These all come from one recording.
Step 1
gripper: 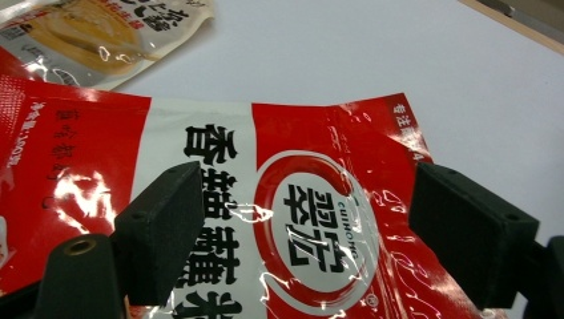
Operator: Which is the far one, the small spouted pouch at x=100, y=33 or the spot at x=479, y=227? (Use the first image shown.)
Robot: Probably the small spouted pouch at x=100, y=33.
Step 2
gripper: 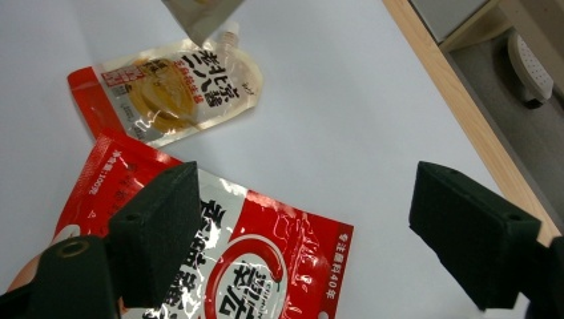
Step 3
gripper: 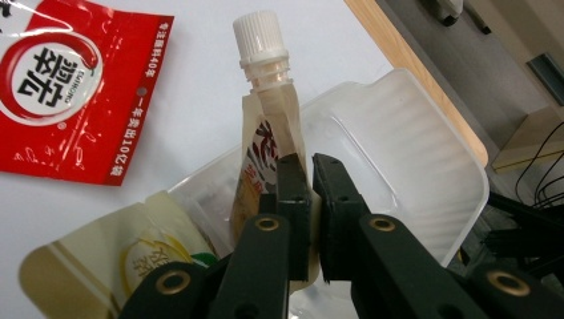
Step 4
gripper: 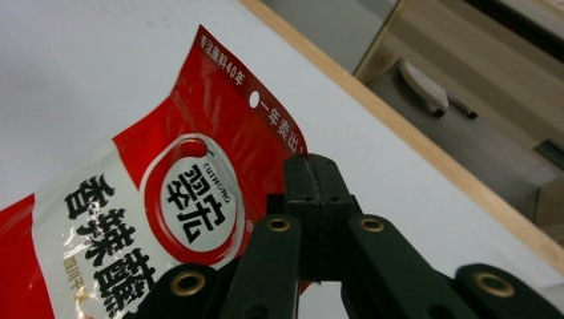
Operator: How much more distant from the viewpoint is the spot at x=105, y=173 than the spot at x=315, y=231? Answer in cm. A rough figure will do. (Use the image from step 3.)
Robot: Something like 11 centimeters.
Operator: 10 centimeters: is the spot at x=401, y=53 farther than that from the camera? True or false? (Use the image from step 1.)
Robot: true
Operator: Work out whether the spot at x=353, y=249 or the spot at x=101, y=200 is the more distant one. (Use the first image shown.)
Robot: The spot at x=353, y=249 is further.
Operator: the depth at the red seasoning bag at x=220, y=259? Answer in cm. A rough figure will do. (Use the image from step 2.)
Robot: The camera is 23 centimeters from the red seasoning bag at x=220, y=259.
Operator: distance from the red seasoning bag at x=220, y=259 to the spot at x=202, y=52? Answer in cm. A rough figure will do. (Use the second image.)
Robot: approx 19 centimeters
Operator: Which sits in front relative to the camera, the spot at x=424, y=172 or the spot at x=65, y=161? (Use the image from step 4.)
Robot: The spot at x=65, y=161 is the nearer one.
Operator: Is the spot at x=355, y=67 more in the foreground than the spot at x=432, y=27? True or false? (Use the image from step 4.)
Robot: false
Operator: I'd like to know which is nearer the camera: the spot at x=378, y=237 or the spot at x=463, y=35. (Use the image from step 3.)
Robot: The spot at x=378, y=237 is in front.
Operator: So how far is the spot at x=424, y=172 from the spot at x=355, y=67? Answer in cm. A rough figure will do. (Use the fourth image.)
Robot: My estimate is 123 centimeters.
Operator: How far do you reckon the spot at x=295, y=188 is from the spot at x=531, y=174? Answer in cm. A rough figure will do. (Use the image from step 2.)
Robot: 156 centimeters or so.
